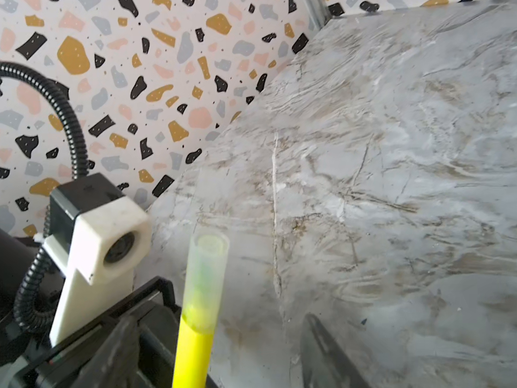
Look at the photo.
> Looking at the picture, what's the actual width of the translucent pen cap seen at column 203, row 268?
1.5 cm
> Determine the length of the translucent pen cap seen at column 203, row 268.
3.9 cm
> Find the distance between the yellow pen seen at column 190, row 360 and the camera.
13.1 cm
